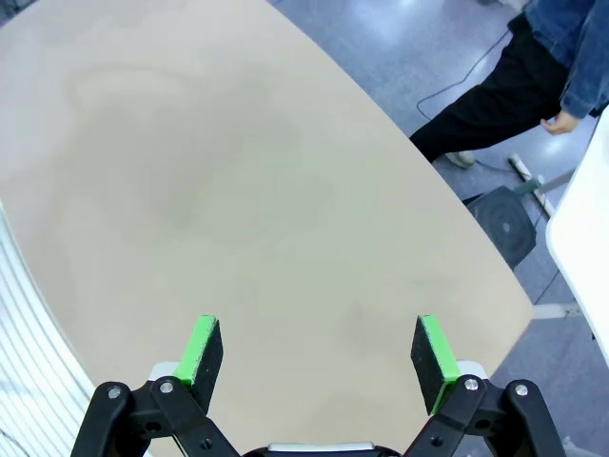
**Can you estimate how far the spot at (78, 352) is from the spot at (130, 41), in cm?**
Roughly 52.0 centimetres.

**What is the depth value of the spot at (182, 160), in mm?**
Roughly 463 millimetres.

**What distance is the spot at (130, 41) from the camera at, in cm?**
Roughly 49.3 centimetres.

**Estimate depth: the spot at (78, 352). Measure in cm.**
Roughly 38.0 centimetres.

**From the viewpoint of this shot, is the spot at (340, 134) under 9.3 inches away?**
No.

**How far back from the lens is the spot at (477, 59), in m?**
Roughly 1.857 metres.

